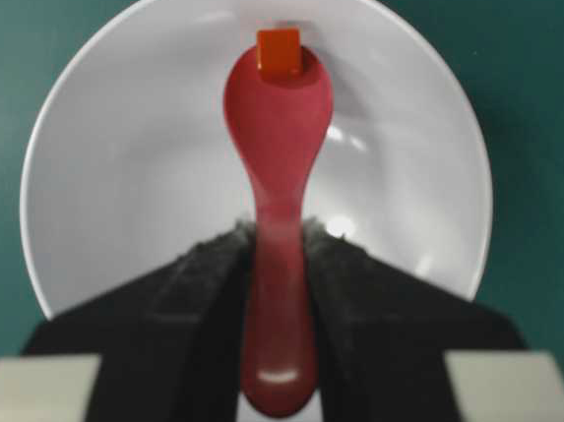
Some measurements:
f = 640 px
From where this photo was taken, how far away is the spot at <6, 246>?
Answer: Approx. 0.283 m.
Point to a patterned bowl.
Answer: Patterned bowl not found.
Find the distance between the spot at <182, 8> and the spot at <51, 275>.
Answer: Approx. 0.103 m.
